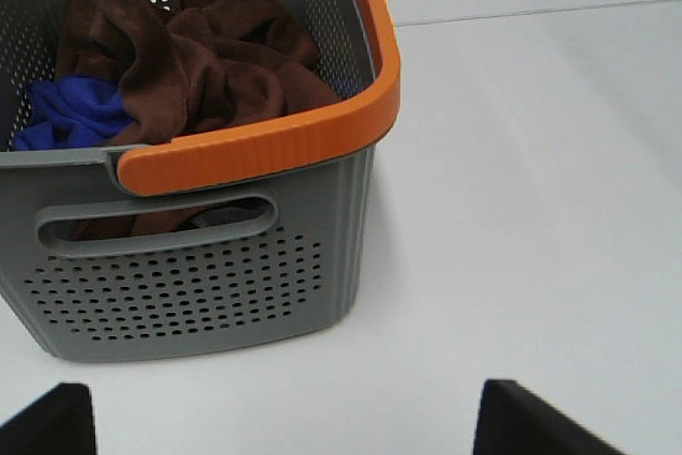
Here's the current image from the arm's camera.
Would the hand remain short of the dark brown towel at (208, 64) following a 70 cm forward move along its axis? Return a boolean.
false
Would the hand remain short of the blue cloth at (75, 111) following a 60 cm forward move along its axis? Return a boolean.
false
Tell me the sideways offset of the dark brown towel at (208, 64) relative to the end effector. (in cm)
4.9 to the left
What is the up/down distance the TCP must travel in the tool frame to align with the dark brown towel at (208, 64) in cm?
5.1 up
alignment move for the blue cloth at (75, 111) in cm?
15.3 to the left, 1.6 up
